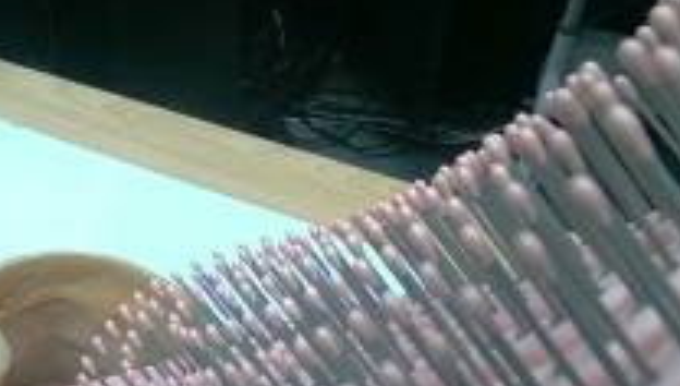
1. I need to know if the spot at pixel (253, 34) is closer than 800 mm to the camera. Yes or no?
No
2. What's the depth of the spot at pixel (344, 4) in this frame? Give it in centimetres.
190 cm
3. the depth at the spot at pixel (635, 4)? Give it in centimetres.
150 cm
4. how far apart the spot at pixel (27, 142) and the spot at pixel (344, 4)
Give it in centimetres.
158 cm
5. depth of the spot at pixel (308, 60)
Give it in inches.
76 in
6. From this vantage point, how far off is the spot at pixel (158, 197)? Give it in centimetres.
37 cm
